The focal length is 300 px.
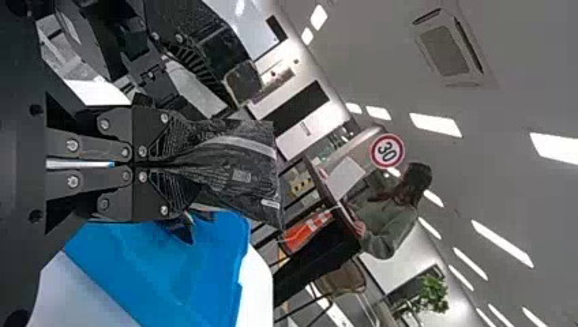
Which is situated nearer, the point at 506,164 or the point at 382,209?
the point at 382,209

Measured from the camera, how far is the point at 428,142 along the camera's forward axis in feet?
15.770

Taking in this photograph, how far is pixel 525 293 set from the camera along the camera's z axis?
526.0 cm

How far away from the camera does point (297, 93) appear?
725.0 centimetres

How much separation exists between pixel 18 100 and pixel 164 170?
7.7 centimetres

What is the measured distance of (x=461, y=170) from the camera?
4.377m

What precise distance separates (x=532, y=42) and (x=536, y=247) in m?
3.073

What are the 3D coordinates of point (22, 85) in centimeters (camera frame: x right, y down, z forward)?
(-8.5, -2.4, 9.2)

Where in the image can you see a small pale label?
(270, 203)

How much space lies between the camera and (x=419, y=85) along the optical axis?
390.2cm

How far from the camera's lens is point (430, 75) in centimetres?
350.5

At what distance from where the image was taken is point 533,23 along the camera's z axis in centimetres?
198.3

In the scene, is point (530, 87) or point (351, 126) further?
point (351, 126)

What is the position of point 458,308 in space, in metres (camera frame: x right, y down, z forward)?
(4.711, 4.188, 8.379)

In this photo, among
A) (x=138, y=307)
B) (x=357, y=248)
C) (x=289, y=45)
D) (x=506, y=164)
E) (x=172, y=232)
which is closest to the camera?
(x=138, y=307)

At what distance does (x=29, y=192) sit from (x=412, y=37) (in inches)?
147.81

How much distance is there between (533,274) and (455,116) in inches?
114.75

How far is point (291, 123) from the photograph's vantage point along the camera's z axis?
7.342 m
